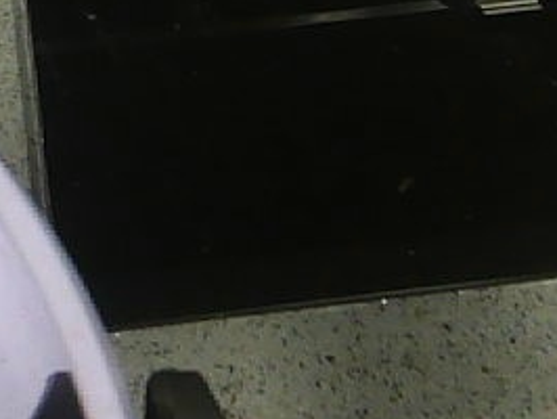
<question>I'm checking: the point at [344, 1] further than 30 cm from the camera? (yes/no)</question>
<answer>yes</answer>
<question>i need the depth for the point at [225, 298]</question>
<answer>39.9 cm</answer>
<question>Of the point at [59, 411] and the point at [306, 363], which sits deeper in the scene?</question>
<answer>the point at [306, 363]</answer>
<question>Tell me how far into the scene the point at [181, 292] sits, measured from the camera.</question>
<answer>39.9 cm</answer>
